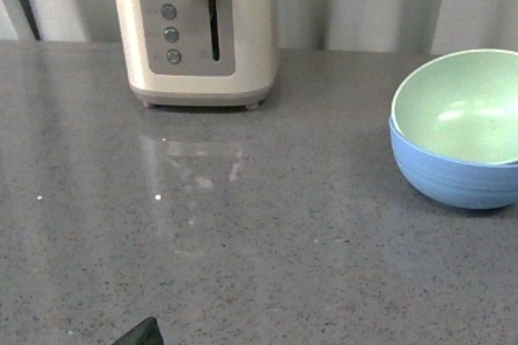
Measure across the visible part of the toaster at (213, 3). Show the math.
Real size ~ 14.4 cm
Edge pixels: (117, 5), (274, 2)
Apparent size = sqrt((274 - 117)**2 + (5 - 2)**2) = 157 px
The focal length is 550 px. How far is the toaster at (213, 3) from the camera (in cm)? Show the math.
Distance from the camera = focal length * real size / apparent size = 550 * 14.4 / 157 = 50.4 cm
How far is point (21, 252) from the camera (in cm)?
36.4
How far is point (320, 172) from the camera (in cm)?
47.5
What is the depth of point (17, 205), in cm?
41.2
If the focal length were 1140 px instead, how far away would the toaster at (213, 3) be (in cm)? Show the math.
Distance from the camera = focal length * real size / apparent size = 1140 * 14.4 / 157 = 104.6 cm
